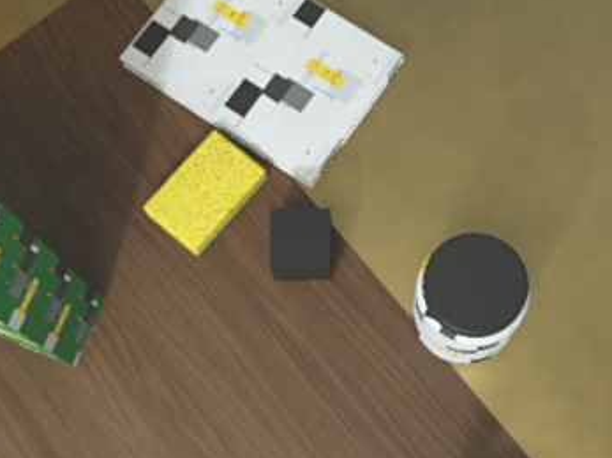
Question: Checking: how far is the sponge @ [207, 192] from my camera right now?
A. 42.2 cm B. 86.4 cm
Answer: B. 86.4 cm

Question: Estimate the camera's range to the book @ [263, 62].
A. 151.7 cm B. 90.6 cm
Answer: B. 90.6 cm

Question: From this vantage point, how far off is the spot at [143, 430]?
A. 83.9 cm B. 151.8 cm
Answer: A. 83.9 cm

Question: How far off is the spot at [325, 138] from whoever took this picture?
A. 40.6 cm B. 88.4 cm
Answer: B. 88.4 cm

